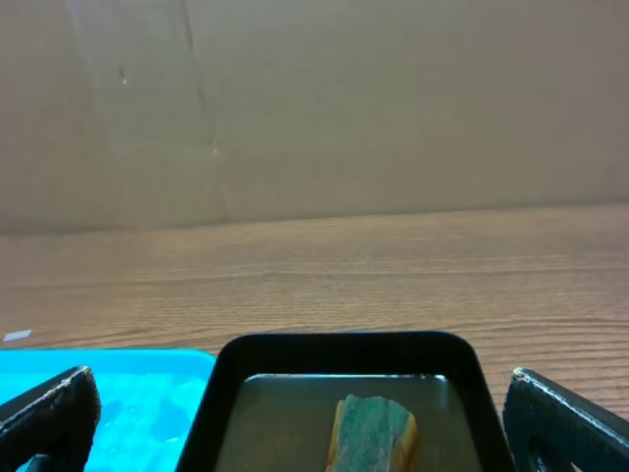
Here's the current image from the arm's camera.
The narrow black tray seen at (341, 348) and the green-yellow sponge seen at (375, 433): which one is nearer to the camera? the green-yellow sponge
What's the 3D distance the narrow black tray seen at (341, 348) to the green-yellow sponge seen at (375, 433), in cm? 8.2 cm
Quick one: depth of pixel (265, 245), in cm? 57.9 cm
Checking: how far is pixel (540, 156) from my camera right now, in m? 0.597 m
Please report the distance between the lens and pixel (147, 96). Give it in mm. 573 mm
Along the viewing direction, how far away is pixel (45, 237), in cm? 66.7 cm
